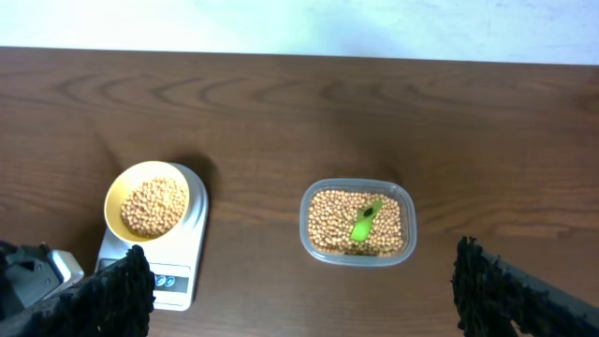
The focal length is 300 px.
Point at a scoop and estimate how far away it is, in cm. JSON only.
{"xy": [367, 214], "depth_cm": 44.3}
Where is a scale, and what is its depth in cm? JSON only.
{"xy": [173, 253], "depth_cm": 46.0}
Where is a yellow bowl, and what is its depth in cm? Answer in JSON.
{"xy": [142, 172], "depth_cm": 45.3}
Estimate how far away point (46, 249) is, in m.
0.35
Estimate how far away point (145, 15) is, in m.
0.55
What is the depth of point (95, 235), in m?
0.50
